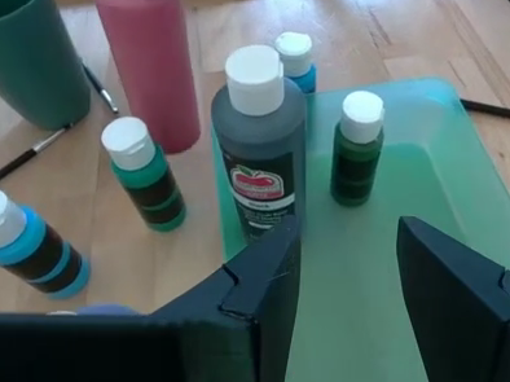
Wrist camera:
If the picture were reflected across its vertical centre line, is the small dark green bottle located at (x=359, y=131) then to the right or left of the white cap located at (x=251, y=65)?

Left

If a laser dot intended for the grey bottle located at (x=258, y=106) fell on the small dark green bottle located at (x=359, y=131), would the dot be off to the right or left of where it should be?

Right

